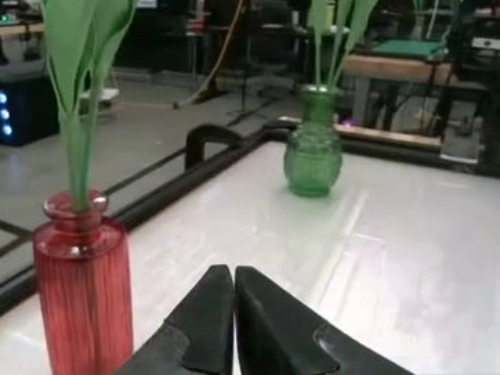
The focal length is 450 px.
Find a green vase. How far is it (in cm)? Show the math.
Pixel: (314, 152)
Opposite edges: (313, 86), (313, 195)
Apparent size = 195 - 86 = 109 px
Real size ≈ 13.5 cm
Distance from the camera = focal length × real size / apparent size = 450 × 13.5 / 109 = 55.7 cm
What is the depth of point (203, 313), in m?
0.08
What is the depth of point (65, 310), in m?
0.24
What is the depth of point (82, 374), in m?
0.26
